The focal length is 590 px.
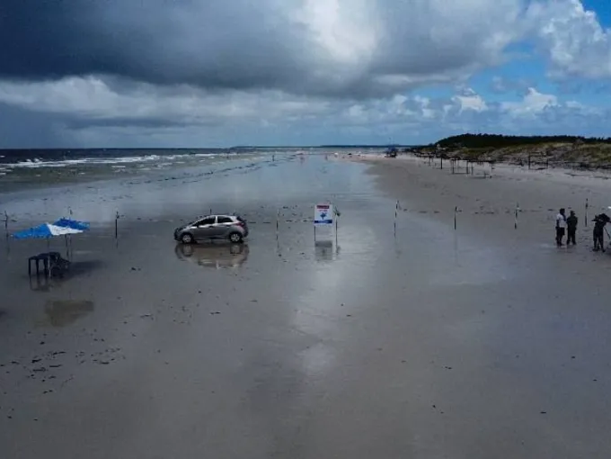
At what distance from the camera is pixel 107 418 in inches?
393

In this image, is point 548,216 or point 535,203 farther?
point 535,203

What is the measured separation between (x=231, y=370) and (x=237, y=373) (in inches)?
9.2

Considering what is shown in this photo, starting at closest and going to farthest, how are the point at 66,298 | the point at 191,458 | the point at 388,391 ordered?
the point at 191,458 → the point at 388,391 → the point at 66,298

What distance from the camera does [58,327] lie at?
49.2 ft

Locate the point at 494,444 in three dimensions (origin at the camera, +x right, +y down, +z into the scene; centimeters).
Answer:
(288, 326, 904)

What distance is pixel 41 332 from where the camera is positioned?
14606 millimetres

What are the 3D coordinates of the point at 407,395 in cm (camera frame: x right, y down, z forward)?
(184, 299, 1067)

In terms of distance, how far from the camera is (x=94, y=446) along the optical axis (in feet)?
29.8

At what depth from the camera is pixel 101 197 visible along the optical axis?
1997 inches

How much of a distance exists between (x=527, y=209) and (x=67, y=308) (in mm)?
29338

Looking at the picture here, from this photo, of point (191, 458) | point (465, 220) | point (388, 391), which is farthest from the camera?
point (465, 220)

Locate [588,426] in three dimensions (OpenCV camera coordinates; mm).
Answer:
(4536, 3142, 9524)

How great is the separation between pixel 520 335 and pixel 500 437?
5.03 meters

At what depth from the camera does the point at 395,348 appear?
1301 cm

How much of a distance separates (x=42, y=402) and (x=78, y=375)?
1.21 meters

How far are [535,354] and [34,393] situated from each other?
398 inches

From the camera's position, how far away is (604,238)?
26624 mm

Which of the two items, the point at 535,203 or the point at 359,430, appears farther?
the point at 535,203

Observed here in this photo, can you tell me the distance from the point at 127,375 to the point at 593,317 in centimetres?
1132

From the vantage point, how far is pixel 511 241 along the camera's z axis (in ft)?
84.9

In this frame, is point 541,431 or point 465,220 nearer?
point 541,431

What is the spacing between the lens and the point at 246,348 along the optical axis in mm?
13132
